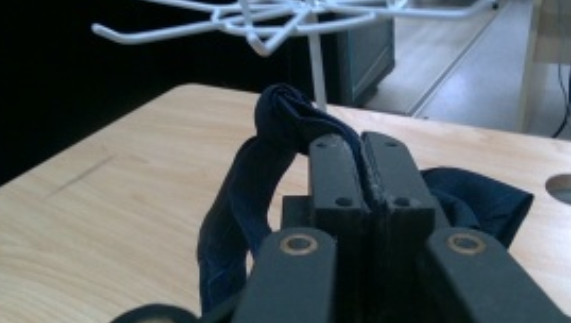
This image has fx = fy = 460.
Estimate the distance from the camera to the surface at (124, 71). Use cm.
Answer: It's about 141.6 cm away.
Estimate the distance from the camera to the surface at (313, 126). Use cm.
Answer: It's about 12.1 cm away.
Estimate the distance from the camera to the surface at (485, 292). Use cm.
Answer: It's about 5.9 cm away.
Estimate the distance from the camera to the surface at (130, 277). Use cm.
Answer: It's about 38.0 cm away.
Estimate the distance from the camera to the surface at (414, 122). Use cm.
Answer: It's about 52.6 cm away.
